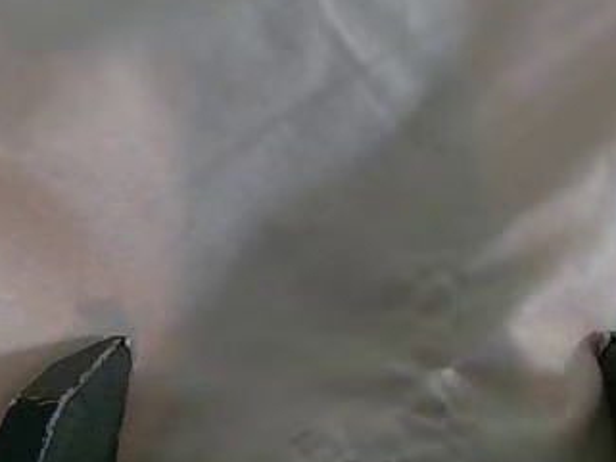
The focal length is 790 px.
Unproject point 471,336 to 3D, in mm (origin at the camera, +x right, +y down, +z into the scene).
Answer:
(21, 14, 102)

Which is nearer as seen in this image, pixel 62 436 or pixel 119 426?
pixel 62 436

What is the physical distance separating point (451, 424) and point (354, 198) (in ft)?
0.13

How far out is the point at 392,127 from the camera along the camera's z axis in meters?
0.13

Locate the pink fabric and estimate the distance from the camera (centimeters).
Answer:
(298, 188), 12.3 centimeters

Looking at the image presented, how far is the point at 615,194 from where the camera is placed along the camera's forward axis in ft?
0.38

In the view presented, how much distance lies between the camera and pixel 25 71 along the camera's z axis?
0.12 metres

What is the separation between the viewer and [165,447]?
9.9cm

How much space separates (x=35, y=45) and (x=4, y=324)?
0.156 ft

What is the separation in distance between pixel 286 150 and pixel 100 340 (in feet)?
0.14

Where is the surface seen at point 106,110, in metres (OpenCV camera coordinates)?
(-0.032, -0.019, 0.122)

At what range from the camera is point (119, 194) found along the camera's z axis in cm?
11.8

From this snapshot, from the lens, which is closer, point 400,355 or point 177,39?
point 400,355

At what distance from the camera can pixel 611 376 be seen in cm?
10.5

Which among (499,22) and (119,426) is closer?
(119,426)

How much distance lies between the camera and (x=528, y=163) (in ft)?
0.39

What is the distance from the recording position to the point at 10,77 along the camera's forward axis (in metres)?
0.12

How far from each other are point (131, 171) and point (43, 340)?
0.094 feet
